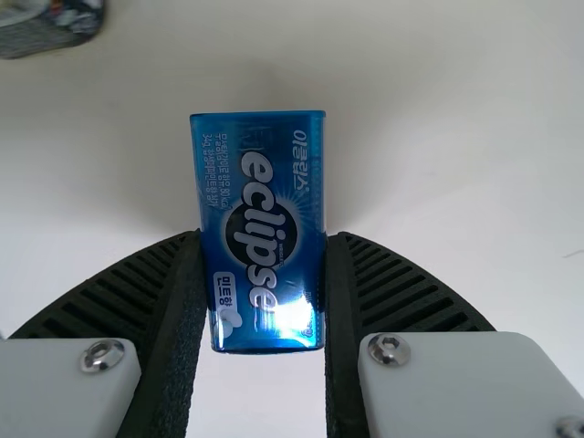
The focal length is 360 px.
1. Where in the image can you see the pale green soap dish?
not in this picture
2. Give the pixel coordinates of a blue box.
260,201
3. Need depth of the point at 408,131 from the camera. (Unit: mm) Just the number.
141
